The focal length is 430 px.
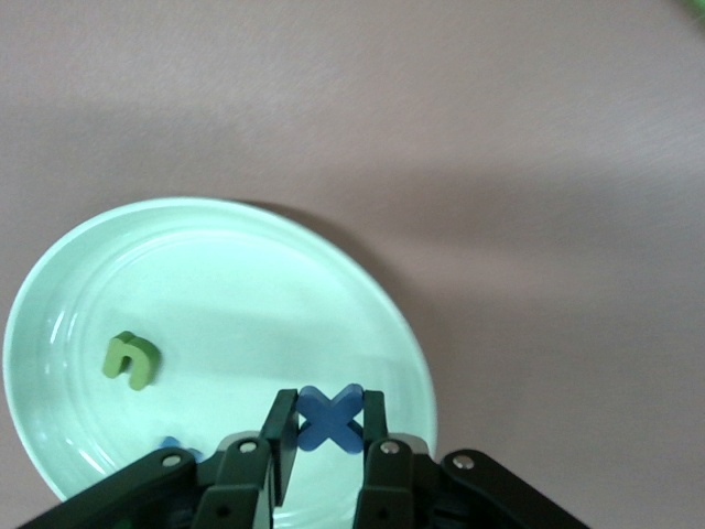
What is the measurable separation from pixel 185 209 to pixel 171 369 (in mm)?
89

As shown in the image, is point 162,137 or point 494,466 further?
point 162,137

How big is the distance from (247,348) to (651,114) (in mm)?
199

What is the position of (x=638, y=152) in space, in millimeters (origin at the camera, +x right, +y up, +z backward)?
(113, 47, -170)

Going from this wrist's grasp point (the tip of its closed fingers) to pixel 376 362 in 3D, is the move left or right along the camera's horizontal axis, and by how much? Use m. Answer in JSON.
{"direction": "right", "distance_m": 0.020}

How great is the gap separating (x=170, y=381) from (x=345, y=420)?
112 millimetres

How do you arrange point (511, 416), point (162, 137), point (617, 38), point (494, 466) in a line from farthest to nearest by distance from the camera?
point (511, 416)
point (162, 137)
point (617, 38)
point (494, 466)

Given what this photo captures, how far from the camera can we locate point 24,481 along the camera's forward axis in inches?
9.80

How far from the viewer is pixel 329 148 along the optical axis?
18.1cm

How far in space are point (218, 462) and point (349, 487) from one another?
0.12 meters

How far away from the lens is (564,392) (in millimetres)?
201

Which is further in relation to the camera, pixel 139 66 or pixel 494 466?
pixel 139 66

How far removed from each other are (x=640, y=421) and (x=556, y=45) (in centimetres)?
17.3

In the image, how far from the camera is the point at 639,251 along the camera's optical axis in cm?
18.0

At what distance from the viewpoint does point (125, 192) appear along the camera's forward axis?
195mm

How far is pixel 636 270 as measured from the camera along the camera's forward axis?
7.18 inches

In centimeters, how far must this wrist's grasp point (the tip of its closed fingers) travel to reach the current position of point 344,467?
6.6

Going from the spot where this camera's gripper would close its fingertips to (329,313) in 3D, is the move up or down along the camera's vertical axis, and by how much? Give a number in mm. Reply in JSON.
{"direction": "up", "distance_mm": 42}

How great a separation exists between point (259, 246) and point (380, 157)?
0.214 feet

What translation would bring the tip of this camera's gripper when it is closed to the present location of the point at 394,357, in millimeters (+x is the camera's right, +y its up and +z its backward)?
(27, 23, -24)

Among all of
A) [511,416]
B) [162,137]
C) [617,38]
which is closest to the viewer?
[617,38]

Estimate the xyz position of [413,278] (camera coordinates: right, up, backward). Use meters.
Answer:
(0.026, -0.004, -0.193)

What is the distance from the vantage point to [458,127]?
173 mm

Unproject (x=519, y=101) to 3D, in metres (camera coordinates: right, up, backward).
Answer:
(0.065, 0.067, -0.169)

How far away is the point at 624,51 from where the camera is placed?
161 millimetres

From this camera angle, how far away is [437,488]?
0.355 ft

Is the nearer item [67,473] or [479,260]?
[479,260]
